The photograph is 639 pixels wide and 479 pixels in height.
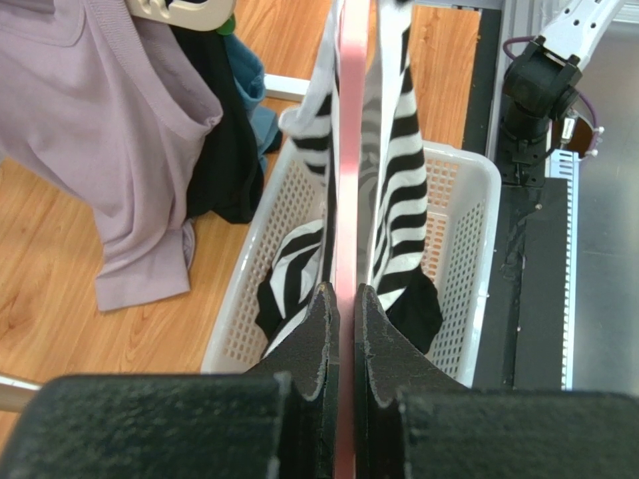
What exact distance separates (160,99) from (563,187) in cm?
52.4

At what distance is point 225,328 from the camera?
0.462 m

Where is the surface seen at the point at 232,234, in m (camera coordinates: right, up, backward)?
(-0.121, 0.007, -0.621)

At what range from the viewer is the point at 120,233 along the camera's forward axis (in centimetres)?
55.2

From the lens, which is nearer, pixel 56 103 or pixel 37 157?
pixel 56 103

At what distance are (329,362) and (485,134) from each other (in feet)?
2.098

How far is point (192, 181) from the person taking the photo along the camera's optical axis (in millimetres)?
519

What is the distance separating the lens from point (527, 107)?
20.98 inches

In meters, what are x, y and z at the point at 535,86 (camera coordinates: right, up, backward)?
(0.262, 0.185, -0.504)

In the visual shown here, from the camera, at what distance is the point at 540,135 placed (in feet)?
1.970

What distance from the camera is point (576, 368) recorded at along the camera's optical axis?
0.490m

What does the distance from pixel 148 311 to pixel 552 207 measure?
1.861 ft

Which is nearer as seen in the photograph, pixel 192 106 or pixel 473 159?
pixel 192 106

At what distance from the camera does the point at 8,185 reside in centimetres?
70.3

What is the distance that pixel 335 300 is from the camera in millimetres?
124

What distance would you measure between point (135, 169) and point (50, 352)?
32.0cm
